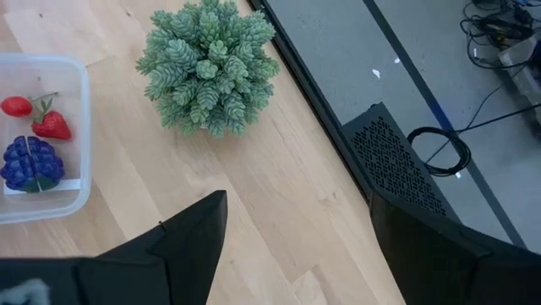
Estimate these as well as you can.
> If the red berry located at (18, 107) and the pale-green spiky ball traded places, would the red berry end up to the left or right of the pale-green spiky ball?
right
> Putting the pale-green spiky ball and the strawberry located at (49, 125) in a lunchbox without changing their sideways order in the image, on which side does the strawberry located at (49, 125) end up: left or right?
left
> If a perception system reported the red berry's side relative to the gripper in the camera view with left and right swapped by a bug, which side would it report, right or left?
right
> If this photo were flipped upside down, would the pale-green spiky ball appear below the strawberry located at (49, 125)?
yes
